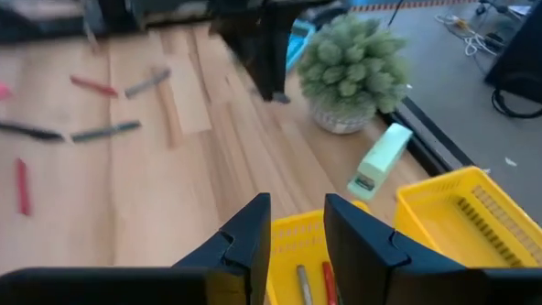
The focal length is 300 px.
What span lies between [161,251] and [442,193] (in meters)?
0.313

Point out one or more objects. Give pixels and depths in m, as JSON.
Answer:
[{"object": "pale green stapler", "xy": [379, 161], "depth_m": 0.332}, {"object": "potted plant", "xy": [357, 70], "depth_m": 0.335}]

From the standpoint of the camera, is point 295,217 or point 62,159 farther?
point 62,159

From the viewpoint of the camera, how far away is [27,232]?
0.311 m

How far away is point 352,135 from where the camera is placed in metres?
0.429

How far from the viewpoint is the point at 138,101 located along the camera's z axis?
1.500ft

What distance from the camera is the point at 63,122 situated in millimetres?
420

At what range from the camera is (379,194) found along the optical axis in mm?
364

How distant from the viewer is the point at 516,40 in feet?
5.592

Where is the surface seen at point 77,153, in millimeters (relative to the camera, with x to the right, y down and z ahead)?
(-250, 1, 384)

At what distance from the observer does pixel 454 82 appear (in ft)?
6.445

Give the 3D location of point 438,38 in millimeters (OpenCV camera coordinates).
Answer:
(1338, -909, 2366)

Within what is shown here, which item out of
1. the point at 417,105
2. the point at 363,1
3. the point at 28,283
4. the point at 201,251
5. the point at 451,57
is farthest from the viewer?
the point at 363,1

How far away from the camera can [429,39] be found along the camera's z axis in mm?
2352

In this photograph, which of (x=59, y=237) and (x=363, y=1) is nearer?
(x=59, y=237)

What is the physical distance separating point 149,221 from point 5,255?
136 millimetres

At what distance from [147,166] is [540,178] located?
1.849 meters

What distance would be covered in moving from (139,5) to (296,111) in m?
0.297
